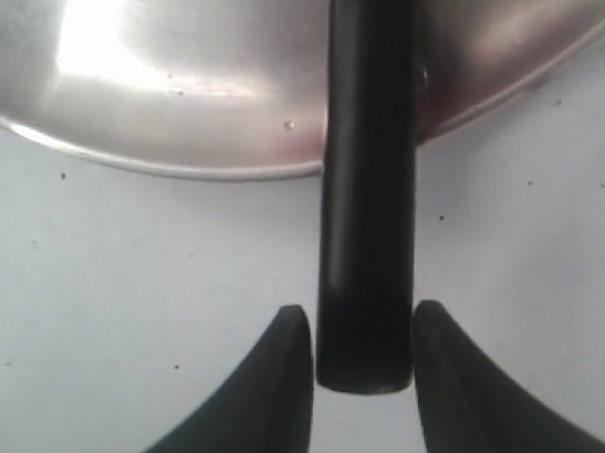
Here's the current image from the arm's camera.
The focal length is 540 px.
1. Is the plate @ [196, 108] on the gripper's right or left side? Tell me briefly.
It's left for the plate @ [196, 108].
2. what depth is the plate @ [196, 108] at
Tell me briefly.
Somewhere near 0.149 m.
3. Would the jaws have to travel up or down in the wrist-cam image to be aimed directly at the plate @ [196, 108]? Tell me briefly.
Nudge it up.
